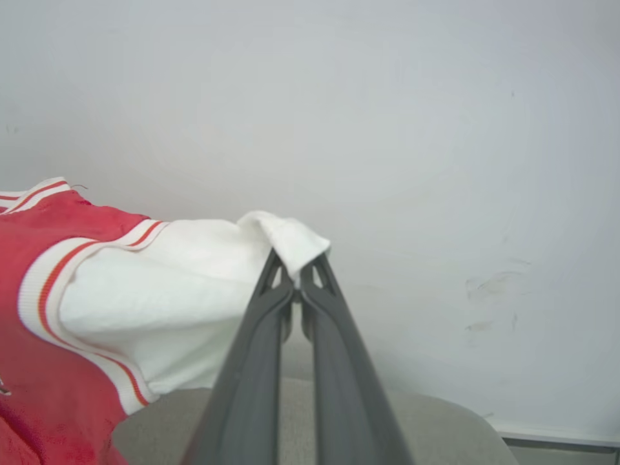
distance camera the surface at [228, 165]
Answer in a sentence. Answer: Relative to the camera, the surface at [228, 165] sits at a depth of 418 millimeters.
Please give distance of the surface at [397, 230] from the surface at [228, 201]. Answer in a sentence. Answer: The Euclidean distance from the surface at [397, 230] to the surface at [228, 201] measures 252 millimeters.
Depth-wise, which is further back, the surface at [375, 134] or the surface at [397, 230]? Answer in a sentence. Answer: Measured from the camera, the farther of the surface at [375, 134] and the surface at [397, 230] is the surface at [397, 230].
